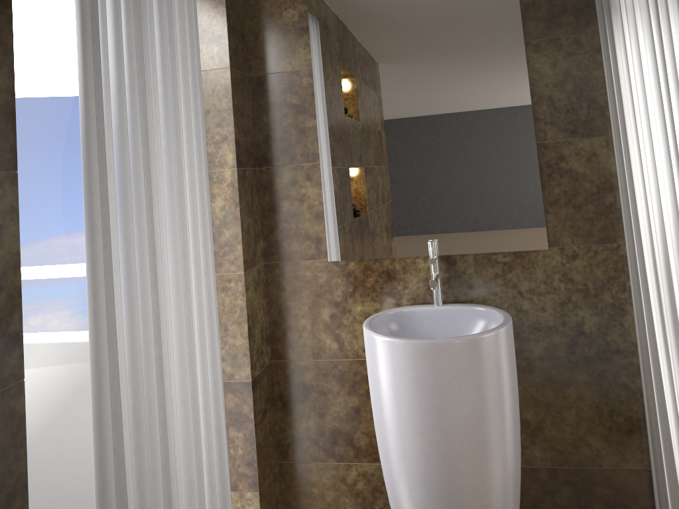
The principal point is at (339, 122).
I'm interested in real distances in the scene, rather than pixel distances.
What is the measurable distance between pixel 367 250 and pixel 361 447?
0.69m

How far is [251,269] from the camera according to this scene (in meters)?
2.03

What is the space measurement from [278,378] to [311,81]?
1.10 m

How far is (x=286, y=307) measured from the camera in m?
2.12

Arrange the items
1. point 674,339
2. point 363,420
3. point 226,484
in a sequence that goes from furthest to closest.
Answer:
point 363,420 → point 674,339 → point 226,484

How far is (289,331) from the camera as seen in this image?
2114 mm

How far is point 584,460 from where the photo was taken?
6.14 feet

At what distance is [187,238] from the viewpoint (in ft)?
5.00

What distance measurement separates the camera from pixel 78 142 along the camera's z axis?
2026mm

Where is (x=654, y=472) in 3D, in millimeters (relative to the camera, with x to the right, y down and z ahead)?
(982, 1088, 1784)

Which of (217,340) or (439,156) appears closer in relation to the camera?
(217,340)

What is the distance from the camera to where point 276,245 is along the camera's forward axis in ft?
7.05

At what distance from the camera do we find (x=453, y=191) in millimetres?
2016

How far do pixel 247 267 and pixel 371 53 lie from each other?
0.89 meters

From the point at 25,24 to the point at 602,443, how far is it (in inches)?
96.2

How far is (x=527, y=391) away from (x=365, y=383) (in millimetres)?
551

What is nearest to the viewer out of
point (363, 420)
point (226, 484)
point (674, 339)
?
point (226, 484)

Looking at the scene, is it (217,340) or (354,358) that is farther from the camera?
(354,358)

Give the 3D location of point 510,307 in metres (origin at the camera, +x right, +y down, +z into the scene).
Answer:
(0.58, 0.63, 1.96)

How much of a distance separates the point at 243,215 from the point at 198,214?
1.36ft

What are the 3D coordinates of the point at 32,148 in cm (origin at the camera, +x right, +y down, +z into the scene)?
(-109, 9, 203)

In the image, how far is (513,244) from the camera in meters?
1.96
